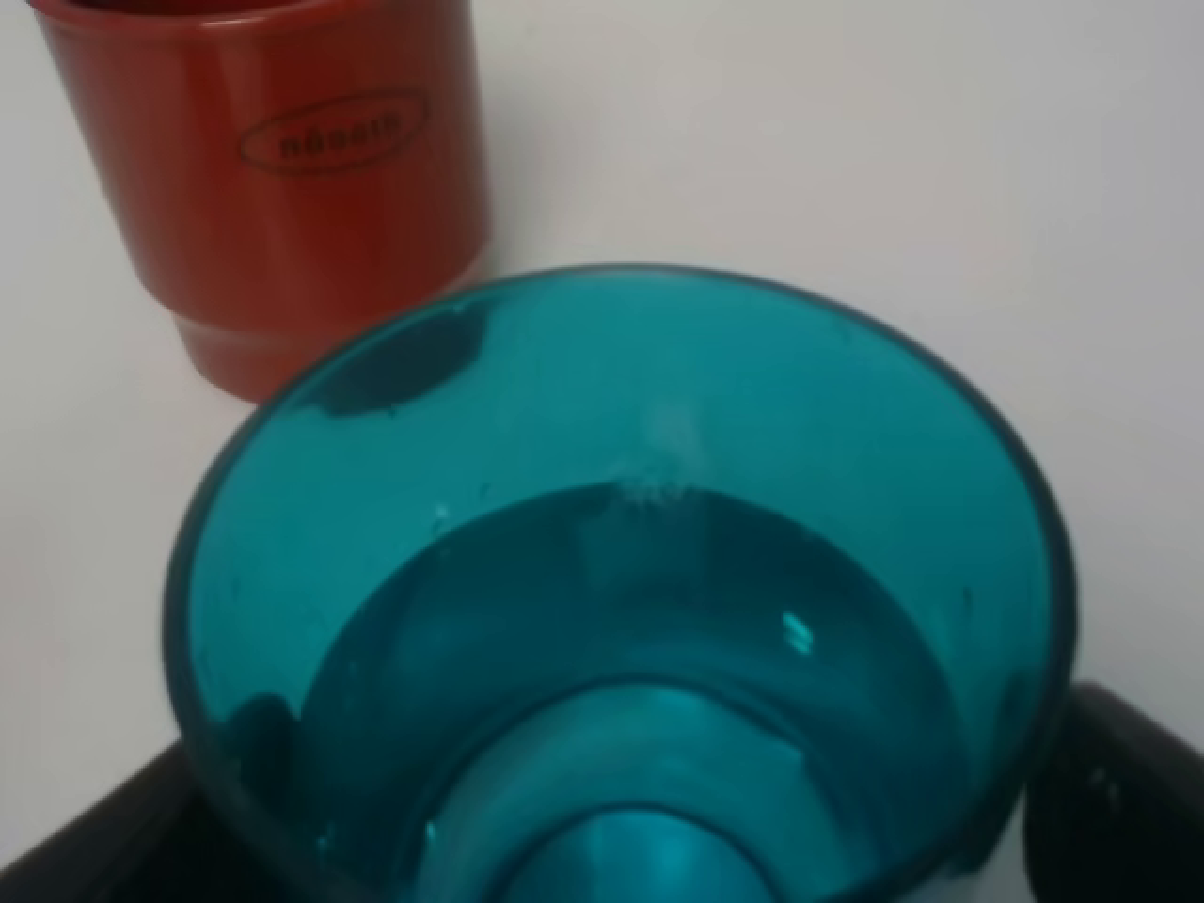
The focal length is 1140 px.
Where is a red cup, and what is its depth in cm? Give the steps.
Pixel: (286, 149)
Endpoints: (110, 200), (486, 200)
Size in the image = 486 − 110 = 376 px
Actual size ≈ 7.0 cm
Distance = focal length × actual size / size in the image = 1140 × 7.0 / 376 = 21.2 cm
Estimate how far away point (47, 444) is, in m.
0.239
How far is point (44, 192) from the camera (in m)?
0.317
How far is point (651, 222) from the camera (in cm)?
29.1
